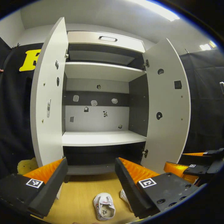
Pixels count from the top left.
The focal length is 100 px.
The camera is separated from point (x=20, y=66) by 54.2 cm.
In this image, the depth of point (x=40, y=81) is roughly 16.3 cm.
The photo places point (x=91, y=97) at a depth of 71.1 cm.
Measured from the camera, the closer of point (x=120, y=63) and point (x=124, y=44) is point (x=124, y=44).
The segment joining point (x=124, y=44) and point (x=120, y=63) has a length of 24.7 cm.
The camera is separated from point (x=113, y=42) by 46.9 cm.
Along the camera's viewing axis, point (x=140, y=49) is 52.9 cm out.
